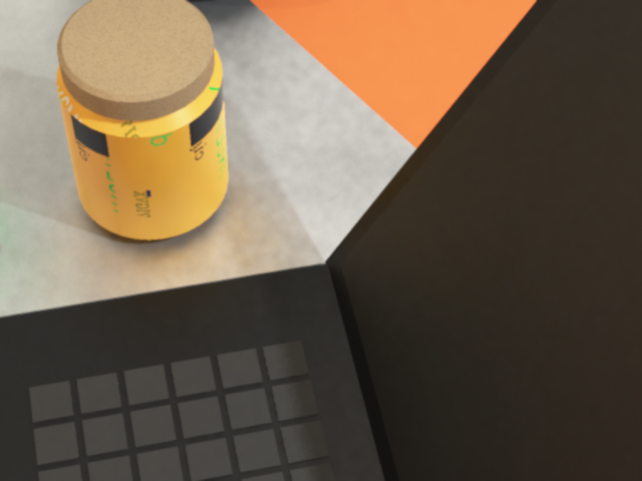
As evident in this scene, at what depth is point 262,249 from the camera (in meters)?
0.623

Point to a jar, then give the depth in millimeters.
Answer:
[143, 115], 555 millimeters

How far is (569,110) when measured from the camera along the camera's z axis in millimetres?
477

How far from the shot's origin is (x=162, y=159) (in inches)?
22.63

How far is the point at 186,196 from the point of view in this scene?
601 millimetres

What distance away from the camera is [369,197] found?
0.641 m

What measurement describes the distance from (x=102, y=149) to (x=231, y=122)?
106mm

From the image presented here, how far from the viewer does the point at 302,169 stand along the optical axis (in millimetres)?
649

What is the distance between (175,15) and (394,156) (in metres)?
0.135

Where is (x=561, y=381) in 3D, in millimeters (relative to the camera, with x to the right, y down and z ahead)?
(79, 46, 462)

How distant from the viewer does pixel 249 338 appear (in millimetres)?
582

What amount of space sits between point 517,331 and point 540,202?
0.148 feet

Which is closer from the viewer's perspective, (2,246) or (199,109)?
(199,109)

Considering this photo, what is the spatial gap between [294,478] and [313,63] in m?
0.230

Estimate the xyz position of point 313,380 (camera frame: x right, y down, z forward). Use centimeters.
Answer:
(-0.3, 5.7, 57.0)

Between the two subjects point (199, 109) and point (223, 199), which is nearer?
point (199, 109)

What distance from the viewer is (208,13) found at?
0.707 m
